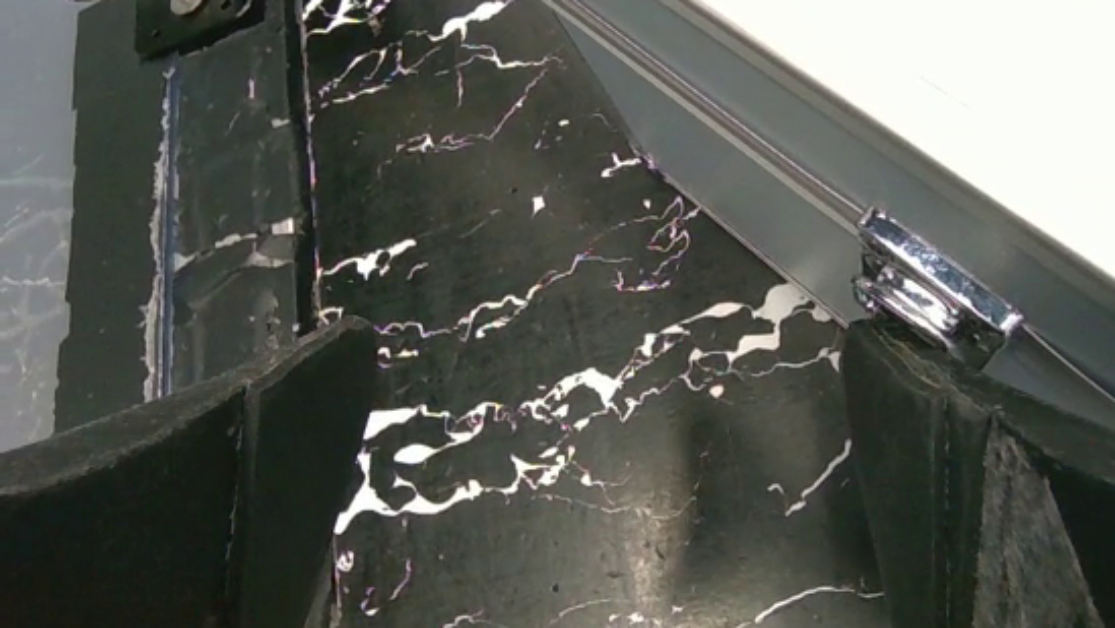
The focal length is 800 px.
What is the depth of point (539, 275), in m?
0.291
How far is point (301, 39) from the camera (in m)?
0.371
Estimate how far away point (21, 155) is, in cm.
39.5
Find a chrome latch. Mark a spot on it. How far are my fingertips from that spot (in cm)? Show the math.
Where the fingertips would meet: at (607, 331), depth ≈ 14.9 cm
Chrome latch: at (908, 283), depth ≈ 12.1 cm
Ahead = object depth − fingertip depth = 12.1 − 14.9 = -2.8 cm
Right of the fingertips ≈ 4.7 cm
Down from the fingertips ≈ -1.0 cm
Distance = √(ahead² + right² + down²) = √((-2.8)² + 4.7² + (-1.0)²) = 5.6 cm
